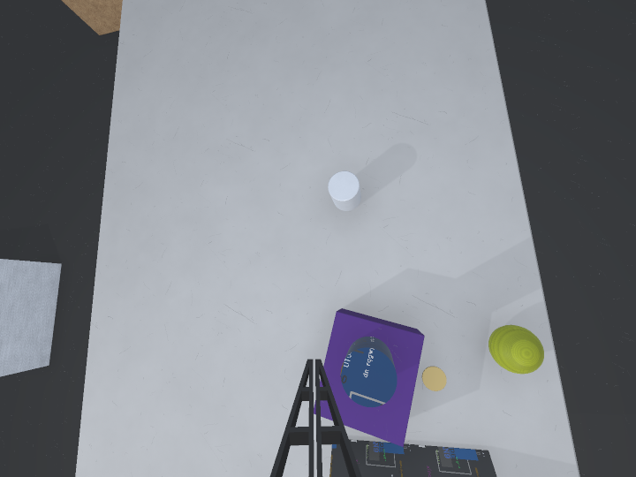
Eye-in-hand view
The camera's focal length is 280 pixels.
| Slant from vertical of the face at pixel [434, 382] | 90 deg |
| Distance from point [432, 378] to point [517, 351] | 7.9 cm |
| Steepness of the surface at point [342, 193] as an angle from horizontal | 0 deg |
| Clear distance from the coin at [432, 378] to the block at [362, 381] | 1.2 cm |
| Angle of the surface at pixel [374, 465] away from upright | 43 deg |
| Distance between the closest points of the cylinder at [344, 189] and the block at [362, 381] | 10.7 cm |
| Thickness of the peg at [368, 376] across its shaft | 3.9 cm |
